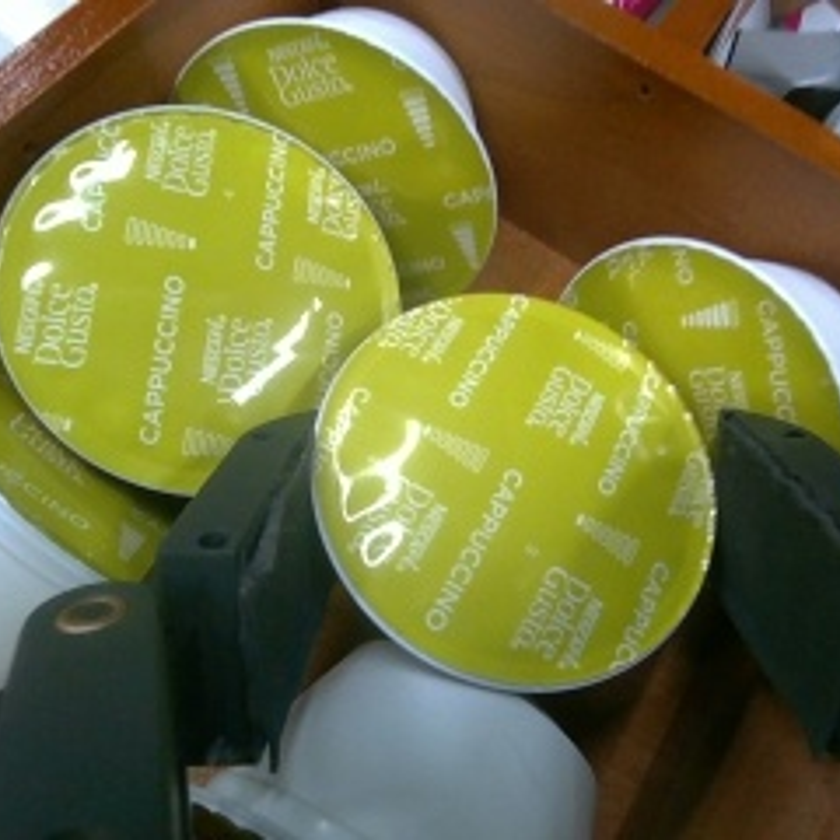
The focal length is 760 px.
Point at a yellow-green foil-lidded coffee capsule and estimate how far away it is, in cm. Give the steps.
Location: (516, 505)
Endpoints: (316, 493), (712, 493)
Span in the image = 712 - 316 = 396 px
True span ≈ 4.3 cm
Depth = focal length * true span / span in the image = 760 * 4.3 / 396 = 8.3 cm
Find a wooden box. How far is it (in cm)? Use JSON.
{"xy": [642, 145], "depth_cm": 12.1}
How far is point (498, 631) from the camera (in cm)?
7.9
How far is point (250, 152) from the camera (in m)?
0.104
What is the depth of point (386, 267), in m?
0.112
